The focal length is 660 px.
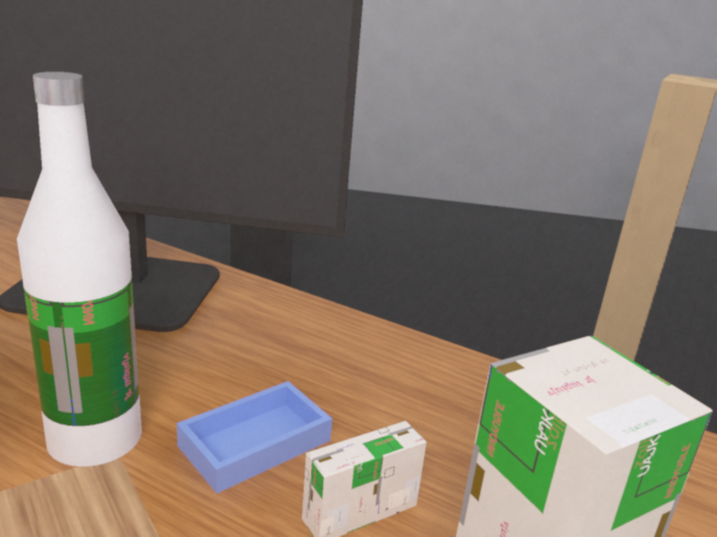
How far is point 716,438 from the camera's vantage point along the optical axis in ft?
2.08

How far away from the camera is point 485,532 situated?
12.73 inches

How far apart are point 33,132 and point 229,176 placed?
22.4cm

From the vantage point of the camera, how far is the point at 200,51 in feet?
2.21

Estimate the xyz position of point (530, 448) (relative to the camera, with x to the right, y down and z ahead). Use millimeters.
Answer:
(75, 79, 286)

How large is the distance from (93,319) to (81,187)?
97 mm

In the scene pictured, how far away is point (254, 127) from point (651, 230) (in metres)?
1.36

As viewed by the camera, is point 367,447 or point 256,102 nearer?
point 367,447

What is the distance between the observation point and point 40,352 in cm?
49.1

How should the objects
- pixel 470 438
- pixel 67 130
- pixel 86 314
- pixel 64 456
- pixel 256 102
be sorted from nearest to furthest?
pixel 67 130 < pixel 86 314 < pixel 64 456 < pixel 470 438 < pixel 256 102

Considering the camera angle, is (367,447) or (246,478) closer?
(367,447)

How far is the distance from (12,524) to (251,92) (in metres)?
0.45

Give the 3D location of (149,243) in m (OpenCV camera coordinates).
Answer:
(-0.300, -0.035, 0.940)

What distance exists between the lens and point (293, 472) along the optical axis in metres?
0.54

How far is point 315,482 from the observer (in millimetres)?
466

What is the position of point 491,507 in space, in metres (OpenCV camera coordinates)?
(0.064, 0.116, 0.316)

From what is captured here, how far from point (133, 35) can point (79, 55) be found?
0.213 ft

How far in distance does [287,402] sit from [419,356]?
175mm

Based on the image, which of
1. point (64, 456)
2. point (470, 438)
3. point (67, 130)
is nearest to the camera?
point (67, 130)

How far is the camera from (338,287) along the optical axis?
263.4cm

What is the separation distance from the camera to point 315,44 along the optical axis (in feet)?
2.16

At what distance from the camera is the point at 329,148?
700mm
